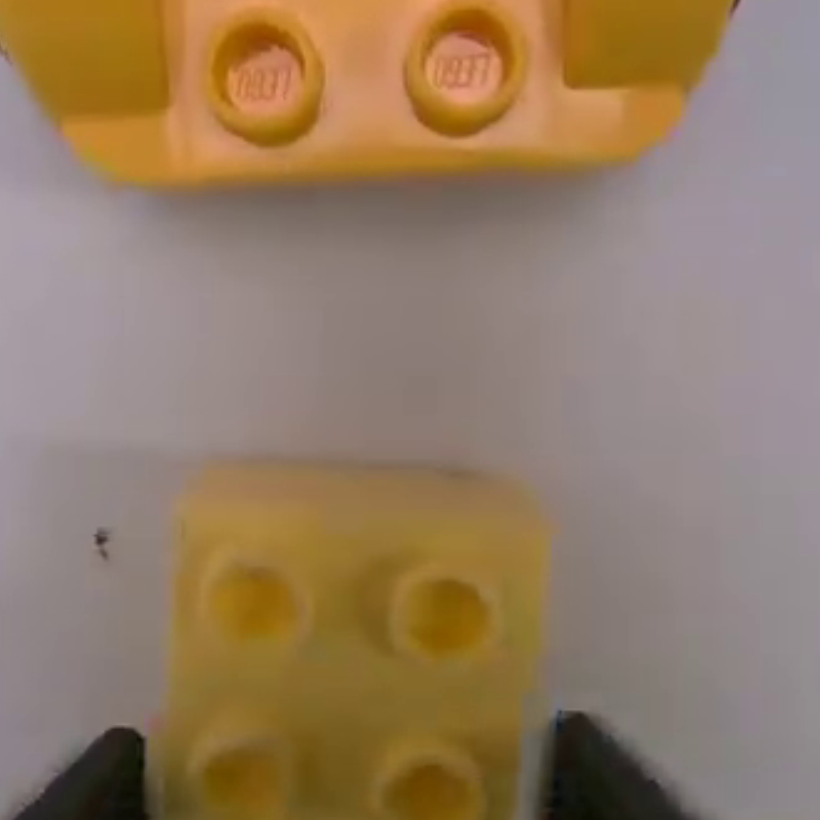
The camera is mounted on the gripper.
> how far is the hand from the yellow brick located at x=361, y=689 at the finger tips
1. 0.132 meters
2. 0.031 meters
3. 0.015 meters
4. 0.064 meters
3
